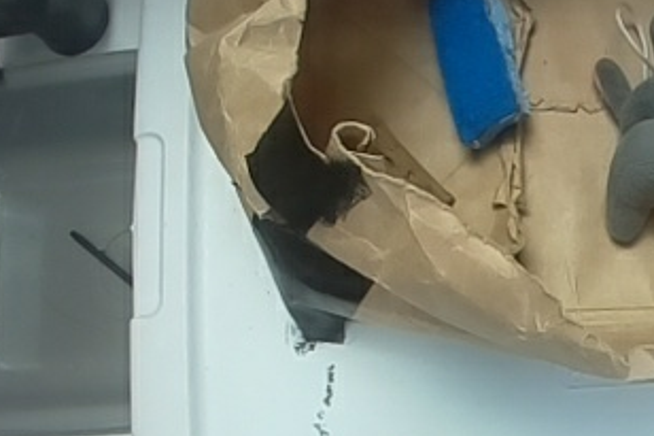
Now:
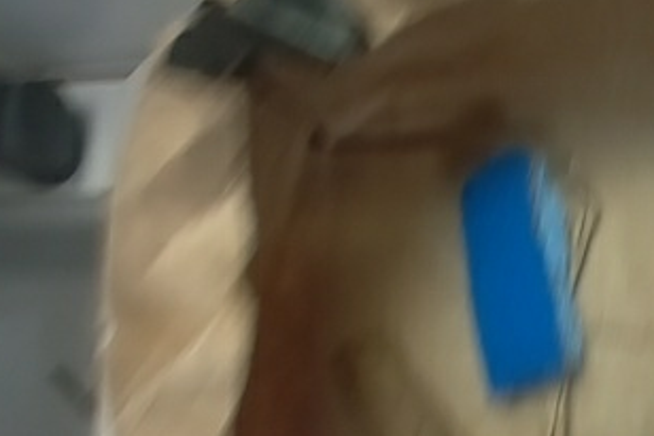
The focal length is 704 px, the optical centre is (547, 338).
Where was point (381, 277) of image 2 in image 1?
[369, 75]
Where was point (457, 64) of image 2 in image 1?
out of view
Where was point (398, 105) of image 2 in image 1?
out of view
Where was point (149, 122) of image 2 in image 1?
out of view
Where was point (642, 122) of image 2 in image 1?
out of view
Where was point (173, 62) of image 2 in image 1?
out of view
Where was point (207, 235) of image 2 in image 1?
out of view
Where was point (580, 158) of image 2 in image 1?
out of view
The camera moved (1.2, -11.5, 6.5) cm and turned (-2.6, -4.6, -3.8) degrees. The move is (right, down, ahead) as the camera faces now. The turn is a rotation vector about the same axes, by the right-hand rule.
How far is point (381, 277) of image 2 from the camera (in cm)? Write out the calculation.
Same point in image 1: (369, 75)
Lens distortion: small
With the camera's turn undone = (369, 75) rotated by (2.6, 4.6, 3.8) degrees = (444, 33)
Shift in y = 33 - 277 = -244 px
Pixels from centre = 33 - 338 = -305 px
Depth = (focal length * move down - pixels from centre * move ahead) / shift = (704 * (-11.5) - (-305) * 6.5) / (-244) = (-8096 - (-1982.5)) / (-244) = -6113.5 / (-244) = 25.1 cm
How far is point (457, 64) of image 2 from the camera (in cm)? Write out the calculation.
Same point in image 1: out of view, so can't triangulate
Depth by eye ~ 23.1 cm
